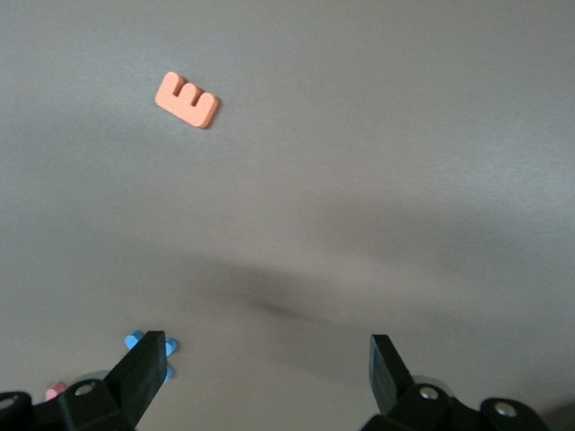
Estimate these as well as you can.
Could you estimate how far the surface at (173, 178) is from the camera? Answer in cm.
approximately 21.0 cm
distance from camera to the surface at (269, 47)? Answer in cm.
approximately 19.3 cm
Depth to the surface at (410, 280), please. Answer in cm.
approximately 20.5 cm
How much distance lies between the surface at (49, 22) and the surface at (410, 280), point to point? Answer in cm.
approximately 26.0 cm
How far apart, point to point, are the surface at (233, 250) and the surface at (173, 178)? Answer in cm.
approximately 5.6 cm
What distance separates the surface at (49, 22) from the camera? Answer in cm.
approximately 20.2 cm
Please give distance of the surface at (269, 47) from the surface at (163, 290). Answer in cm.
approximately 16.0 cm
